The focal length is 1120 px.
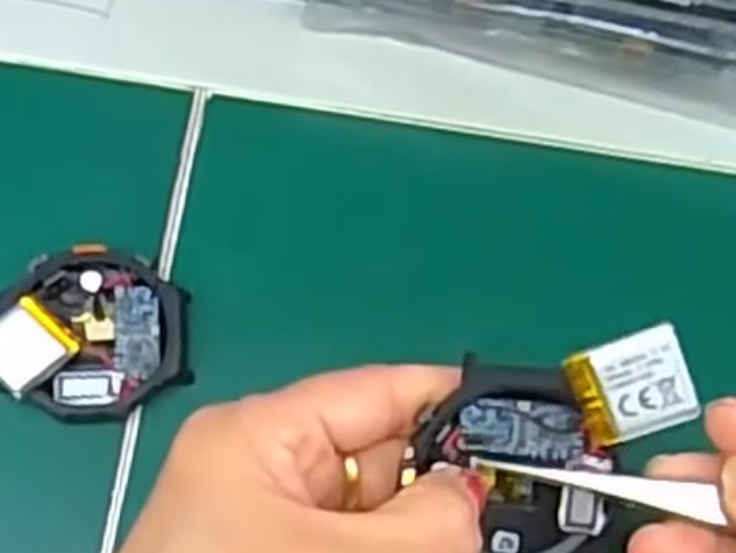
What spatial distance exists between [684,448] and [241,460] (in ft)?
0.316

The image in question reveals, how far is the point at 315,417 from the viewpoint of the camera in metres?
0.238

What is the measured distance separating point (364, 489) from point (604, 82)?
0.567 ft

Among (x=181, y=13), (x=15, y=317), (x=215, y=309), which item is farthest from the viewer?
(x=181, y=13)

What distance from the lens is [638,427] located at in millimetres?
243

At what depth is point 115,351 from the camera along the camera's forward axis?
304 mm

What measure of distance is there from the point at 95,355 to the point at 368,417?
0.095 metres

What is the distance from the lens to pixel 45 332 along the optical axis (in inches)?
11.70

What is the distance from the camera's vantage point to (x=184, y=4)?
363 mm

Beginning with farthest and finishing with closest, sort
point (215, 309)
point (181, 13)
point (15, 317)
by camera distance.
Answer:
point (181, 13) → point (215, 309) → point (15, 317)

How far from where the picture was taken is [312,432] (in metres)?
0.237

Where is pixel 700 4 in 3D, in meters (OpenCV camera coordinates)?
(0.099, -0.081, 0.346)

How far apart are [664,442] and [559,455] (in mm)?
22

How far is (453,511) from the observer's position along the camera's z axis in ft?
0.744

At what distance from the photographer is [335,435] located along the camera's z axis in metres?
0.242

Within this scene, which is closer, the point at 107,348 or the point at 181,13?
the point at 107,348

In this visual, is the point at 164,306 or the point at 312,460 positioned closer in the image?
the point at 312,460

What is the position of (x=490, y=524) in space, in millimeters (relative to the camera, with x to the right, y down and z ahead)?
(28, 57, 259)

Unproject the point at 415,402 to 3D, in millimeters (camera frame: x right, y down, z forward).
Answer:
(11, 28, 251)

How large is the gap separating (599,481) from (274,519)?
77mm

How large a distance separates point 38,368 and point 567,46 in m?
0.189

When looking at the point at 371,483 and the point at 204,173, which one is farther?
the point at 204,173

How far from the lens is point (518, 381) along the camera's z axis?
9.72 inches
